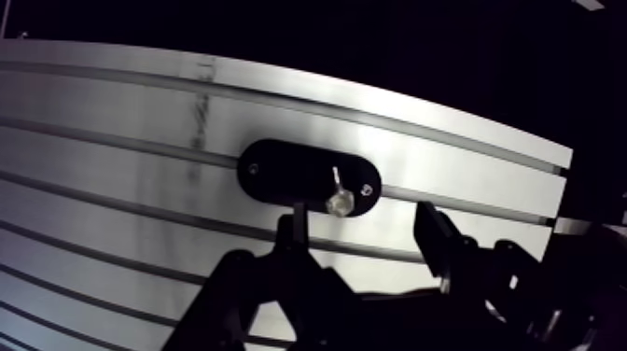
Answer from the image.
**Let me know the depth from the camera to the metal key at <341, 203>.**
21.1 cm

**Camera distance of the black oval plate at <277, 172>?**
24.9 cm

